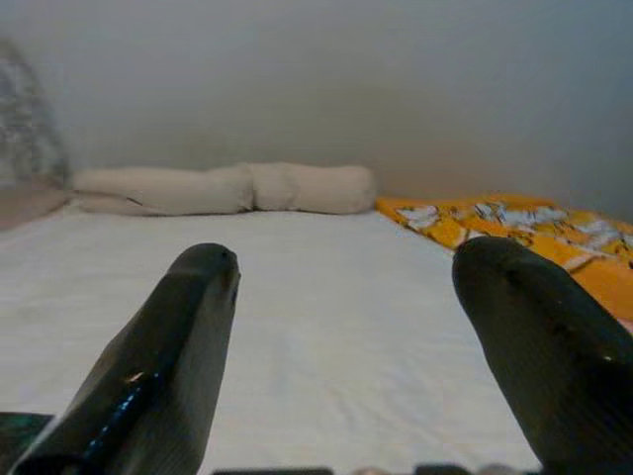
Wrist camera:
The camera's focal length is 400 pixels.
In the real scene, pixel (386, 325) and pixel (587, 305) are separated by 512 mm, point to point.
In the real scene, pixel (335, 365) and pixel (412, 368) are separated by 90 mm, point to point.
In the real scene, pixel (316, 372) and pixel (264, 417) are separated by 88 mm, point to point.
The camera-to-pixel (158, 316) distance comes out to 67 mm.
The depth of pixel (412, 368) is 471 mm.
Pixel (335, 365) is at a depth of 473 mm.
